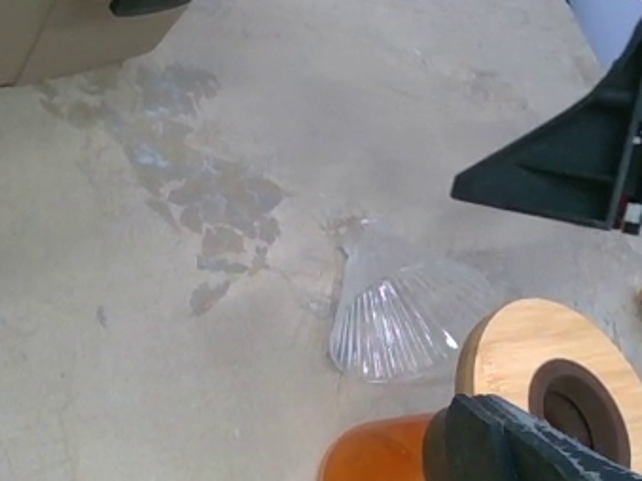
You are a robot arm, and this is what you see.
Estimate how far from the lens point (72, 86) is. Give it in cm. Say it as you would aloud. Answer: forty-six centimetres
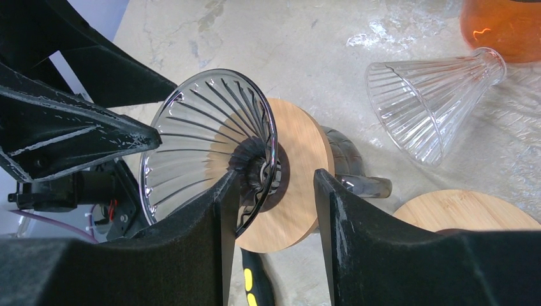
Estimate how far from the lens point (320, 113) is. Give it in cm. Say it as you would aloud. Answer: thirty-one centimetres
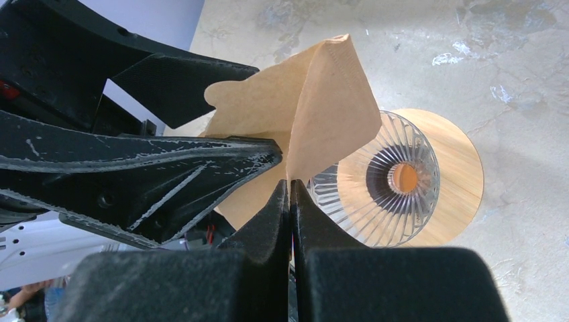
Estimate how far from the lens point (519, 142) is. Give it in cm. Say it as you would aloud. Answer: thirty-one centimetres
